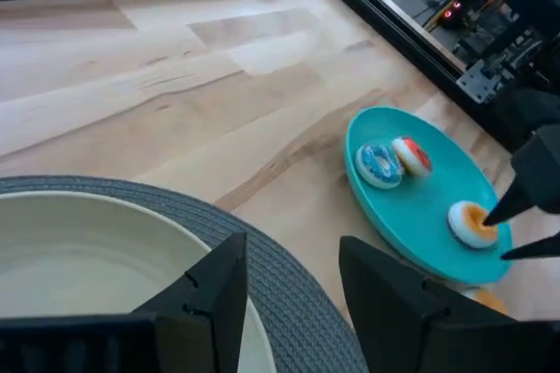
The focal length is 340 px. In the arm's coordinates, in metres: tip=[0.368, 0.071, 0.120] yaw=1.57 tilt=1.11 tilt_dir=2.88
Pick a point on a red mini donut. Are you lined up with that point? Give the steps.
Red mini donut: at (412, 156)
Spot straight below the gripper: (189, 345)
Gap right in the image ≈ 0.184 m
Gap up in the image ≈ 0.188 m
Image right, in the arm's axes = (cos(yaw), sin(yaw)) = (cos(1.57), sin(1.57)) = (0.001, 1.000)
Image up, in the arm's axes = (-sin(yaw), cos(yaw)) = (-1.000, 0.001)
Move = gap right × image right + gap up × image up = 0.184 × (0.001, 1.000) + 0.188 × (-1.000, 0.001) = (-0.188, 0.184) m
Target = tip + move = (0.368, 0.071) + (-0.188, 0.184) = (0.180, 0.255) m
Length of the move = √((-0.188)² + 0.184²) = 0.263 m
Lined up (within 0.02 m)? 0.263 ≥ 0.02, so no
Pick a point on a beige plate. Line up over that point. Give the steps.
Beige plate: at (48, 271)
Spot straight below the gripper: (189, 345)
Gap right in the image ≈ -0.082 m
Gap up in the image ≈ 0.022 m
Image right, in the arm's axes = (cos(yaw), sin(yaw)) = (cos(1.57), sin(1.57)) = (0.001, 1.000)
Image up, in the arm's axes = (-sin(yaw), cos(yaw)) = (-1.000, 0.001)
Move = gap right × image right + gap up × image up = -0.082 × (0.001, 1.000) + 0.022 × (-1.000, 0.001) = (-0.022, -0.082) m
Target = tip + move = (0.368, 0.071) + (-0.022, -0.082) = (0.346, -0.011) m
Length of the move = √((-0.022)² + (-0.082)²) = 0.085 m
Lined up to begin with (within 0.02 m)? 0.085 ≥ 0.02, so no
